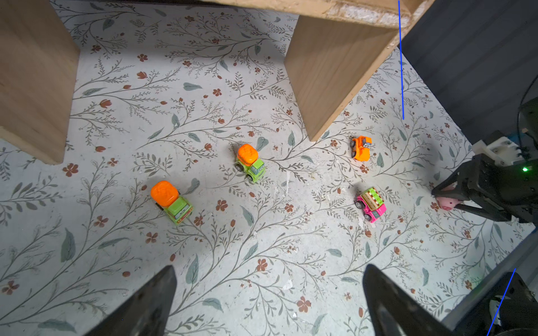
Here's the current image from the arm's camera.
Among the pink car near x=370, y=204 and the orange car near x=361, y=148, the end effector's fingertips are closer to the pink car.
